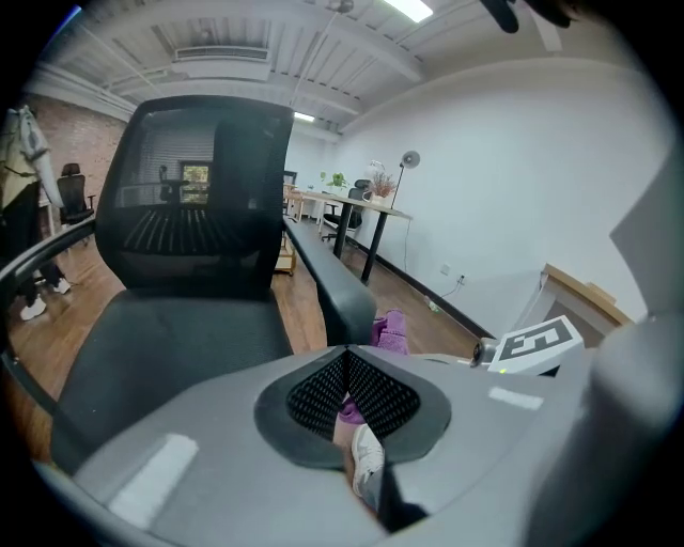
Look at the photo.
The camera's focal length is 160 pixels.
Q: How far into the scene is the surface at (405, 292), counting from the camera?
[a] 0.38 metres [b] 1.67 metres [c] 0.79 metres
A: b
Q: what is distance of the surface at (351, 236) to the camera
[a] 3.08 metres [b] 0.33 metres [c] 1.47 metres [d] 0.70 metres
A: a
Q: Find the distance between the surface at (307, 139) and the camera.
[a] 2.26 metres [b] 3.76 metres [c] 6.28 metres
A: b
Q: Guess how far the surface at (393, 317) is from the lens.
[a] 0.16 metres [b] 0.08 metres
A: a
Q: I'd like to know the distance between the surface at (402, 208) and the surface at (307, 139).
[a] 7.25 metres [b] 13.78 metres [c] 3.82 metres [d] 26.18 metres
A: c
